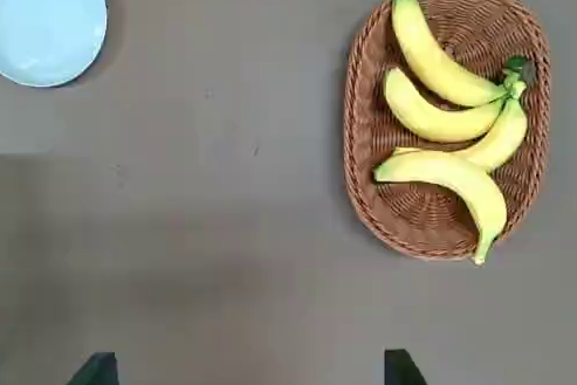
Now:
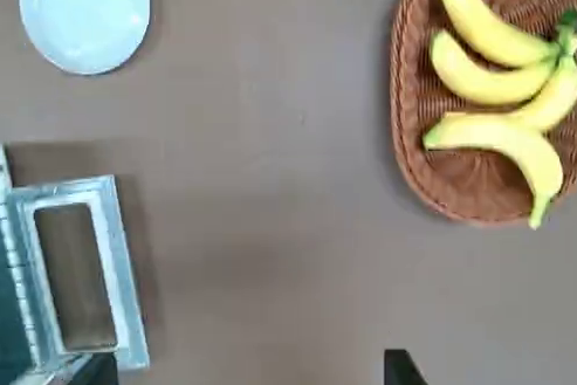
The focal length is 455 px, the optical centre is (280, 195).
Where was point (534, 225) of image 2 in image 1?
[478, 261]
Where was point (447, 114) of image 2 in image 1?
[398, 148]
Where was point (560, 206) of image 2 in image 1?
[503, 244]
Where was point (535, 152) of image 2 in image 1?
[481, 190]
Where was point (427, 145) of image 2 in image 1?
[378, 178]
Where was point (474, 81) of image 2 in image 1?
[426, 118]
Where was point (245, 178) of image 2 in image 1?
[195, 202]
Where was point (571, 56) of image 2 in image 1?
[517, 100]
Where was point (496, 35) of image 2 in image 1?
[448, 75]
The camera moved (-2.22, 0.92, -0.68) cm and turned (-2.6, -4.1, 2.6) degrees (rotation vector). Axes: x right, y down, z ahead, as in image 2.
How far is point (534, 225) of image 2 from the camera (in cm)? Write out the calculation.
Match in image 1: (478, 261)
Lens distortion: small
Corrected for the turn = (478, 261) rotated by (2.6, 4.1, -2.6) degrees = (519, 232)
Disparity in x = 519 − 534 = -15 px
Pixels from centre = 519 − 280 = 239 px
Depth = (focal length × move right − pixels from centre × move ahead) / disparity = (455 × (-2.22) − 239 × (-0.68)) / (-15) = (-1010.1 − (-162.52)) / (-15) = -847.58 / (-15) = 56.5 cm
